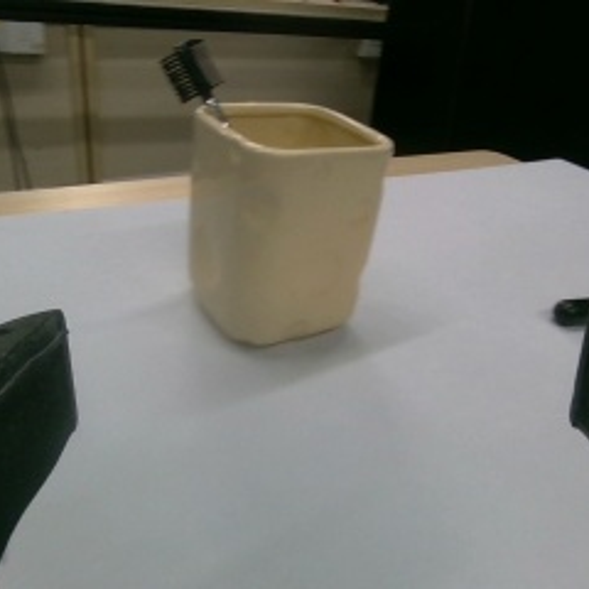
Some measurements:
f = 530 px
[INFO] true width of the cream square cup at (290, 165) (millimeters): 96
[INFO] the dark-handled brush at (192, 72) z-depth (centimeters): 26.1
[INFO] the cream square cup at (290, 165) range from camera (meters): 0.225
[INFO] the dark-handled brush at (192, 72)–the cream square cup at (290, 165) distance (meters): 0.081
